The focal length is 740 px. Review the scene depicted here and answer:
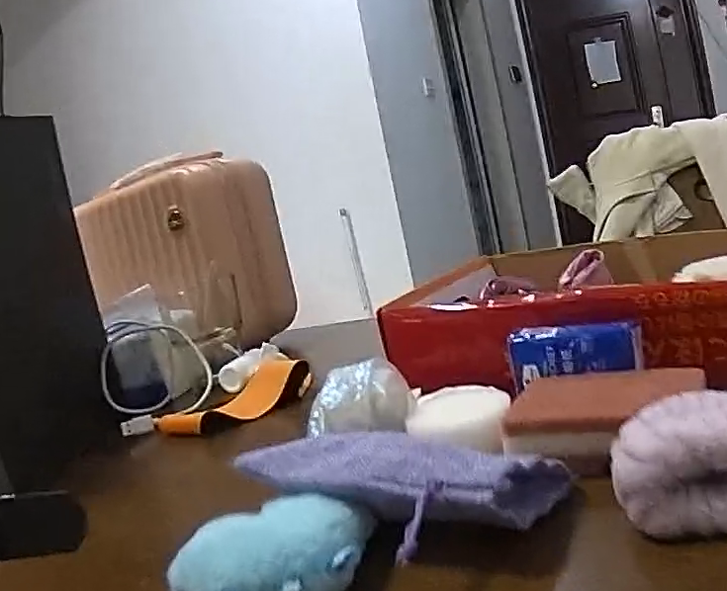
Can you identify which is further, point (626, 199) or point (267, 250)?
point (626, 199)

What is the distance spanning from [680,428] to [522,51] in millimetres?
4947

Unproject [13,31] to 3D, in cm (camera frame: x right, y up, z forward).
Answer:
(-214.2, 169.2, 392.3)

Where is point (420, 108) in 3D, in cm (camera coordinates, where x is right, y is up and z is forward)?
(24.4, 89.0, 339.9)

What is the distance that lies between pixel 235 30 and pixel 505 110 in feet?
6.279

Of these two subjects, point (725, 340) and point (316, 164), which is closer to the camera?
point (725, 340)

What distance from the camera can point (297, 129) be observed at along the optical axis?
3.202 m

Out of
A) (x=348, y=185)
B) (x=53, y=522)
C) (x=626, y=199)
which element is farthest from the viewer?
(x=348, y=185)

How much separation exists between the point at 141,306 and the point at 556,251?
420 mm

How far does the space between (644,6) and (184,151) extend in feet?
9.867

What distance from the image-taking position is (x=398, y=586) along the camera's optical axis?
0.281 metres

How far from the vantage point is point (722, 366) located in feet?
1.328

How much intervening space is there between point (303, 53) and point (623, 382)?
9.772 feet

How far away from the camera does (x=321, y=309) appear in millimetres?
3362

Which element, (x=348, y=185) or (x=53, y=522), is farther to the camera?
(x=348, y=185)

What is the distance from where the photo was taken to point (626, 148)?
1.244 m

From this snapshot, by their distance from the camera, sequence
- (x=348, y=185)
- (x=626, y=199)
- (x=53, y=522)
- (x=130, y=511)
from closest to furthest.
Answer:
(x=53, y=522), (x=130, y=511), (x=626, y=199), (x=348, y=185)

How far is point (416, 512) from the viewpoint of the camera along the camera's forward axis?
0.268 metres

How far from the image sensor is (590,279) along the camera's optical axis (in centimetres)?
59.1

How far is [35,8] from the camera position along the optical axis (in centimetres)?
379.7

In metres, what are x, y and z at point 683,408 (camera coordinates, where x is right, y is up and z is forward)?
(0.132, -0.044, 0.283)

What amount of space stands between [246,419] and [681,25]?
462.6cm

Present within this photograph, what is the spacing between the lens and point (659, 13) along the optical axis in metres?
4.305
